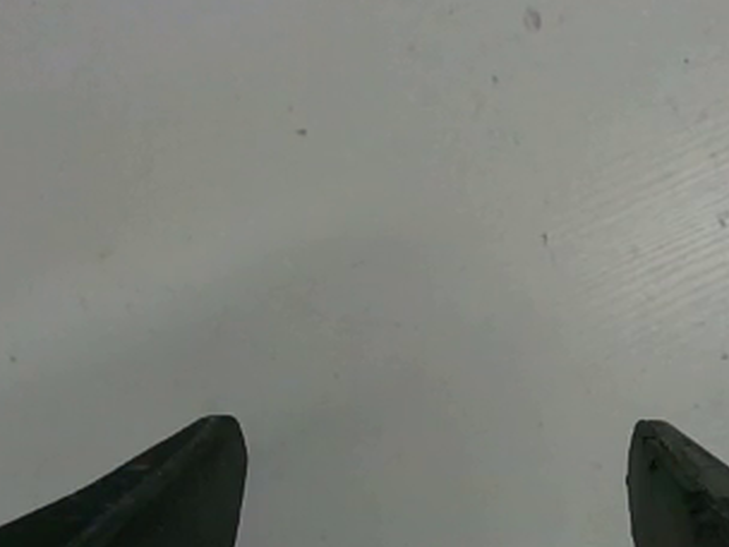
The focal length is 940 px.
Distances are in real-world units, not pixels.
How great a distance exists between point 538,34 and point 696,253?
0.333 ft

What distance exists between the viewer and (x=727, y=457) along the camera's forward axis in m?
0.343

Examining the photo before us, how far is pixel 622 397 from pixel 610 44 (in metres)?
0.133

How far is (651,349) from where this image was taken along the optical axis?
1.140 ft

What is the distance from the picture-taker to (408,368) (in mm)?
363

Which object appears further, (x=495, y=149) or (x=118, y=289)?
(x=118, y=289)

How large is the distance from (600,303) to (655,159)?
58 mm

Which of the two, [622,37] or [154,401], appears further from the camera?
[154,401]

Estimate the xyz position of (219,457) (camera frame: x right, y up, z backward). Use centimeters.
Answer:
(-2.2, -2.7, -14.3)

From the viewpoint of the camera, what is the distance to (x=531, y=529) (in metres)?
0.355

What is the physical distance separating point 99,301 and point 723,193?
0.804ft

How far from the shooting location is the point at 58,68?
0.388 metres

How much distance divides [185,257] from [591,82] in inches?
6.69

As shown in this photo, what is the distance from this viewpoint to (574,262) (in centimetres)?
35.3

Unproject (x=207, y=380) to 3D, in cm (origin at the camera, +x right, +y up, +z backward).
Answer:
(-6.1, -4.1, -37.6)

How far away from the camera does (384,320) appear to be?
364mm

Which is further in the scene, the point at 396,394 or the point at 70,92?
the point at 70,92

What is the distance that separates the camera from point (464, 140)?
14.17 inches

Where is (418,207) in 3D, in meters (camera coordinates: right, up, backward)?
(0.021, 0.026, -0.363)

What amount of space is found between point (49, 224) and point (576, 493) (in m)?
0.232

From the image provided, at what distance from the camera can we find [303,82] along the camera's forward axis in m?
0.371
